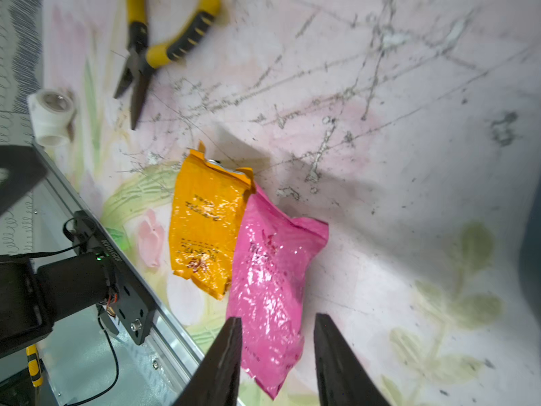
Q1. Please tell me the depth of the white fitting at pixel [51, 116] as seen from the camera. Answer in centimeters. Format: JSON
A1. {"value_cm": 29.5}

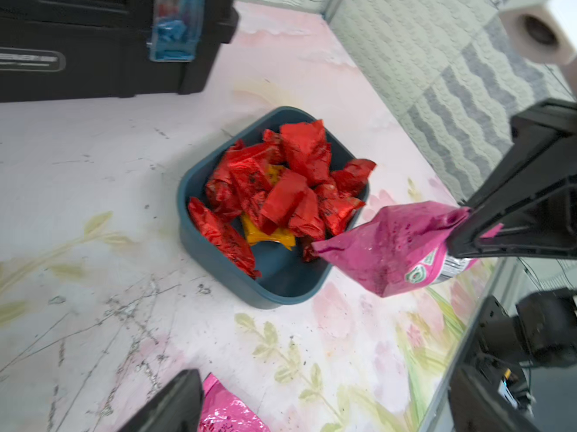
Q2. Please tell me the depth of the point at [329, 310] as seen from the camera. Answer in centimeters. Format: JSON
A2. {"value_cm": 36.0}

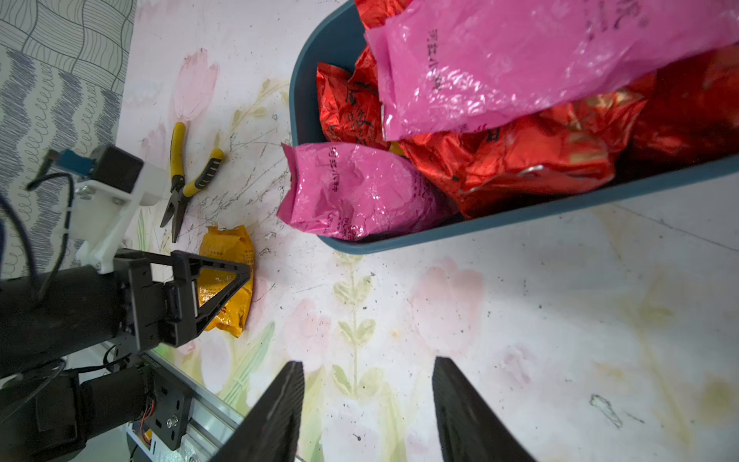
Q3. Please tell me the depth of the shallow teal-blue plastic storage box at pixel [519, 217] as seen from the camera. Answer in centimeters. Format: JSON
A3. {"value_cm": 12.4}

